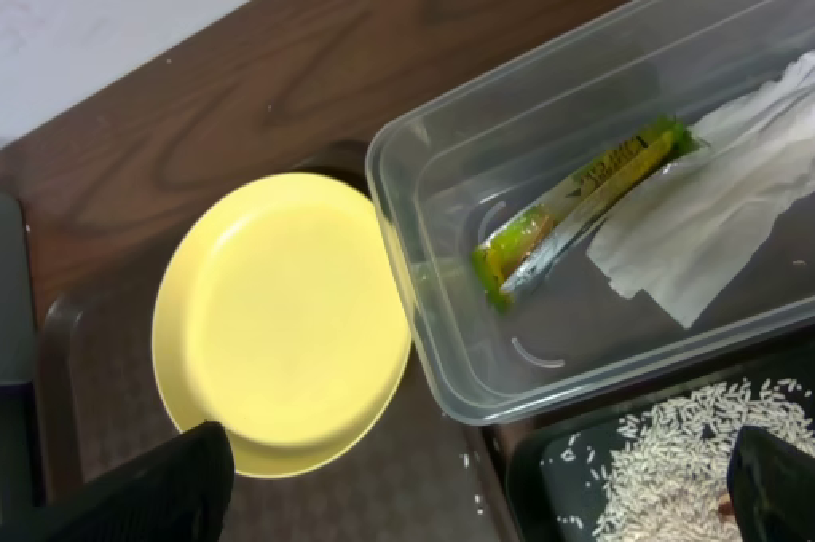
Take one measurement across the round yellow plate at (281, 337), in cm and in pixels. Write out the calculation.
Real span ≈ 18.6 cm
Edges: (235, 191), (314, 467)
Span in the image = √((314 - 235)² + (467 - 191)²) = 287 px
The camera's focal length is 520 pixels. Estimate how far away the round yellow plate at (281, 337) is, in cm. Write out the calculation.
Depth = focal length × real span / span in the image = 520 × 18.6 / 287 = 33.7 cm
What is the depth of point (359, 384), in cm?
30.9
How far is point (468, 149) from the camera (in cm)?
24.7
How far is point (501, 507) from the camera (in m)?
0.275
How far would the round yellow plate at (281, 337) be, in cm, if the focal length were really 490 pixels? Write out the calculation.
Depth = focal length × real span / span in the image = 490 × 18.6 / 287 = 31.8 cm
